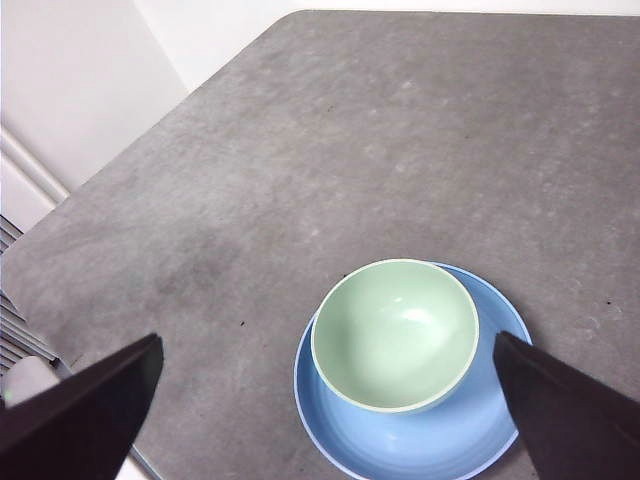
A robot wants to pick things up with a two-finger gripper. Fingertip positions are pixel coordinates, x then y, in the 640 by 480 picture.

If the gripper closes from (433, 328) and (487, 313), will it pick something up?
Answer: Yes

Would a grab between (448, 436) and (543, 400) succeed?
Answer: No

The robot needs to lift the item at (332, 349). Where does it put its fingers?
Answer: [[405, 340], [484, 308]]

